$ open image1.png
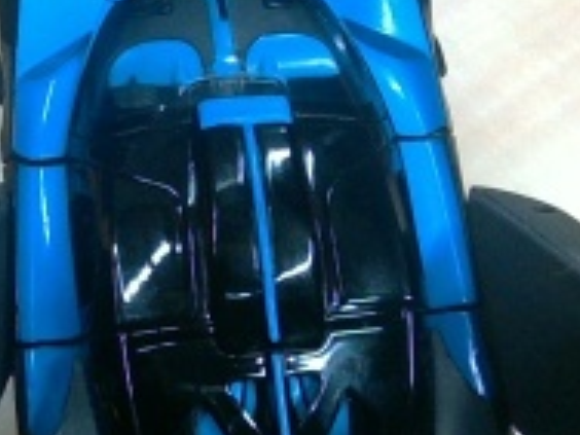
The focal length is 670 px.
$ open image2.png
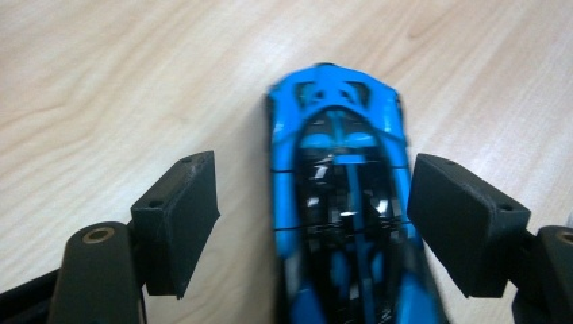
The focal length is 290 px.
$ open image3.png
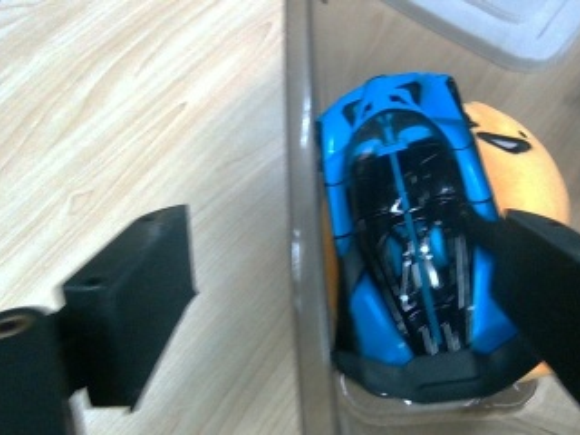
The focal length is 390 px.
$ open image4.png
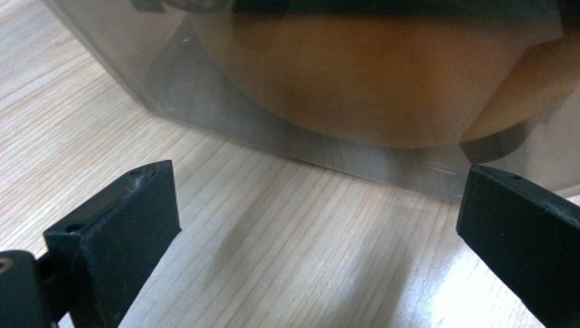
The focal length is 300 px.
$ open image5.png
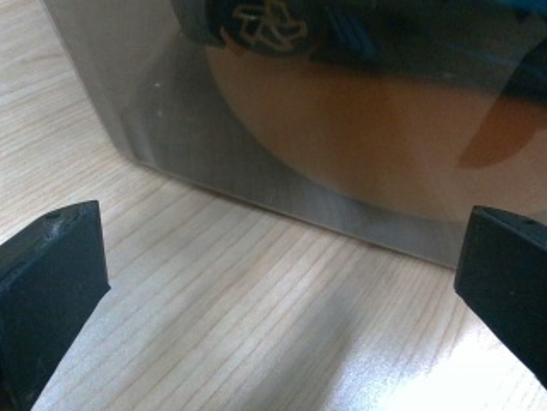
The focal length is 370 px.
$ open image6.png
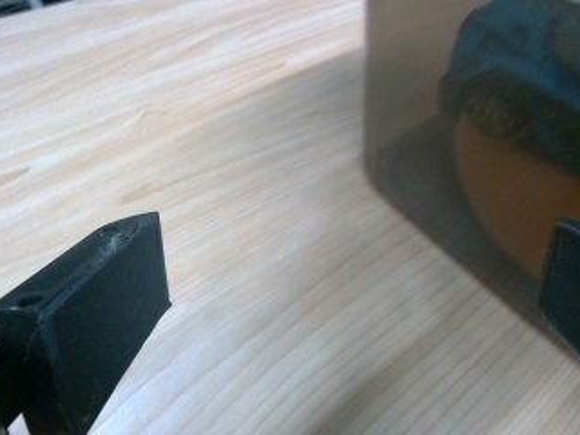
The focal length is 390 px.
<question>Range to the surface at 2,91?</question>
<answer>Approx. 11.0 inches</answer>
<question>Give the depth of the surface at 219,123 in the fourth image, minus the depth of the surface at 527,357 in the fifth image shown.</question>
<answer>2.3 inches</answer>
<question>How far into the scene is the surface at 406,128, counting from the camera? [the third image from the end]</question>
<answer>Approx. 3.5 inches</answer>
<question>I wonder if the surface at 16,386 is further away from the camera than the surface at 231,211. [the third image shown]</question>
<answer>No</answer>
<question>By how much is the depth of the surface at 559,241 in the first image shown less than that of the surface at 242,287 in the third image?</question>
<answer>6.6 inches</answer>
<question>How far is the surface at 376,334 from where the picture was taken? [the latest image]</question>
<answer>Approx. 6.5 inches</answer>
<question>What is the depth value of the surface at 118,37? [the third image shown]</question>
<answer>Approx. 12.7 inches</answer>
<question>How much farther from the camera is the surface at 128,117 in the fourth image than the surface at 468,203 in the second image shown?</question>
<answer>2.9 inches</answer>
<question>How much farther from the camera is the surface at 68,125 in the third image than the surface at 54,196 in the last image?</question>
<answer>3.1 inches</answer>
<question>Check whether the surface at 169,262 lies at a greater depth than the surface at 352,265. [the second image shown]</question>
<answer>No</answer>
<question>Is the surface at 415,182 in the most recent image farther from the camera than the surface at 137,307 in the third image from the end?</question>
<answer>Yes</answer>
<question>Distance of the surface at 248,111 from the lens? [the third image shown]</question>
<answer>Approx. 11.7 inches</answer>
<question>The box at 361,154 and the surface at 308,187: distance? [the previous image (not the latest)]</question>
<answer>Approx. 1.1 inches</answer>
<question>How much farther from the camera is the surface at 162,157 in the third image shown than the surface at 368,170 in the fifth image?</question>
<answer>7.4 inches</answer>
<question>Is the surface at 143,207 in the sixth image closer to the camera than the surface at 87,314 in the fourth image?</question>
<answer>No</answer>
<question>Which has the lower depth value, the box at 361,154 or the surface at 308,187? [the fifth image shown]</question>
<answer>The box at 361,154</answer>
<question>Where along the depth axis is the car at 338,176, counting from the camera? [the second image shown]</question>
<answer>Approx. 4.9 inches</answer>
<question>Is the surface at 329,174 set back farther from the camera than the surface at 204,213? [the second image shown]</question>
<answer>Yes</answer>
